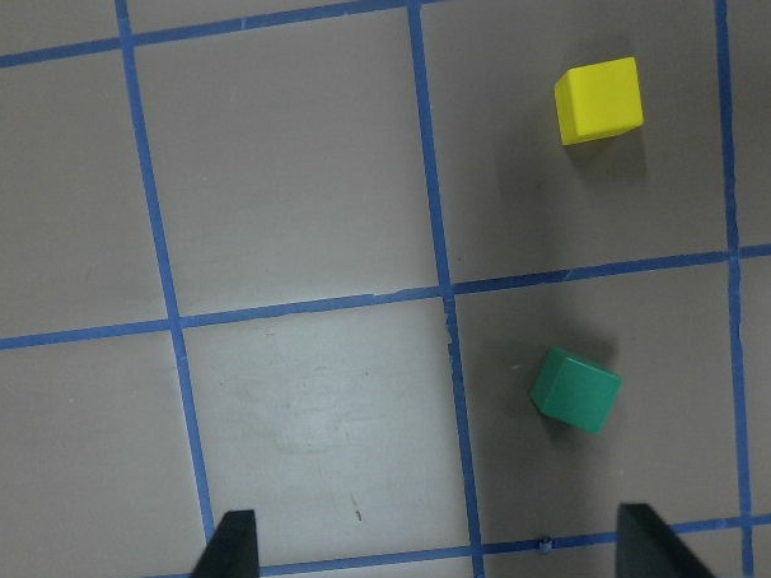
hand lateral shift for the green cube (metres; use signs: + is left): -0.132
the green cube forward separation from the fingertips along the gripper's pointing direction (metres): 0.300
